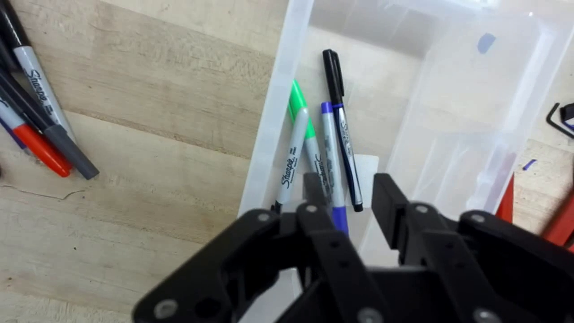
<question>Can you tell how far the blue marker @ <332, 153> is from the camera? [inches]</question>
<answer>11.6</answer>
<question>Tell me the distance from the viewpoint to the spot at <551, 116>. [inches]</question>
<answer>12.4</answer>
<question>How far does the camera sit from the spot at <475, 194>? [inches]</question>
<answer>8.8</answer>
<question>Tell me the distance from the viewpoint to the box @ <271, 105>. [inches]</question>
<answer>6.8</answer>
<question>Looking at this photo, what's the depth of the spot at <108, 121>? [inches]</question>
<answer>11.2</answer>
